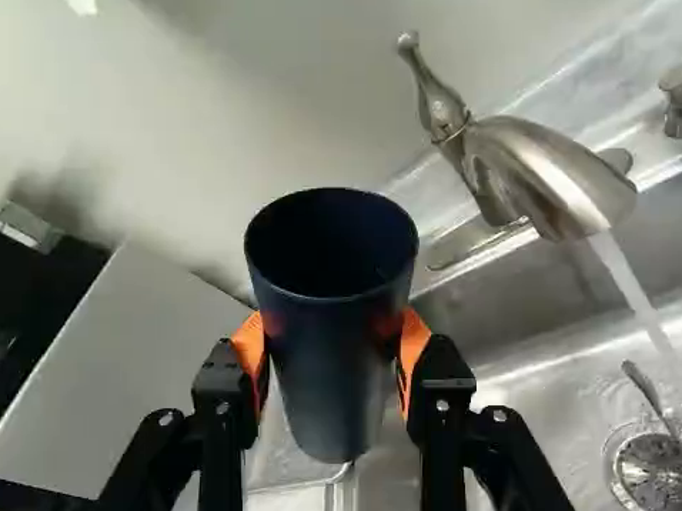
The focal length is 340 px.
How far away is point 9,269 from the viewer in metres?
0.429

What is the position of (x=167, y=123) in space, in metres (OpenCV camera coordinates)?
(-0.250, -0.189, 0.487)

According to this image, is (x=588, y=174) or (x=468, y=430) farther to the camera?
(x=588, y=174)

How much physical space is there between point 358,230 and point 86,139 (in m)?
0.549

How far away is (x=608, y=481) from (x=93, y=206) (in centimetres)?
86.0

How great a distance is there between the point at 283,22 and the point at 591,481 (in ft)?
2.190

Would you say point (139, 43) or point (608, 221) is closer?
point (608, 221)

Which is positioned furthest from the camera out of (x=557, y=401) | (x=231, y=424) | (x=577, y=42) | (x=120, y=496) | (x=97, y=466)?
(x=557, y=401)

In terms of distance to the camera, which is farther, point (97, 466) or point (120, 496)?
point (97, 466)

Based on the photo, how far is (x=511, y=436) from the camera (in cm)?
11.4

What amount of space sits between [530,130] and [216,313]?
0.550m

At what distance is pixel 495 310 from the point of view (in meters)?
0.489

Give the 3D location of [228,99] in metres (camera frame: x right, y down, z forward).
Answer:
(-0.152, -0.211, 0.462)

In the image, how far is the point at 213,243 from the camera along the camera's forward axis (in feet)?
2.116

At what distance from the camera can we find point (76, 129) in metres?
0.494

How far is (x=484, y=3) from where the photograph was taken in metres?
0.387

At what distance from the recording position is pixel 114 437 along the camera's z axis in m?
0.402

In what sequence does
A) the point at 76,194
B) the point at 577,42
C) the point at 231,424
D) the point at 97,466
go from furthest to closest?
the point at 76,194 → the point at 577,42 → the point at 97,466 → the point at 231,424

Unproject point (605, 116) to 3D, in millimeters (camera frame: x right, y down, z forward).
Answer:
(329, -173, 435)

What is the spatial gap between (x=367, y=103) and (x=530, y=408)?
49.0 centimetres

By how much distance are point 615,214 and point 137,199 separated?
637 mm

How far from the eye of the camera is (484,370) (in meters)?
0.548

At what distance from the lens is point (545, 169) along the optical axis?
202 mm
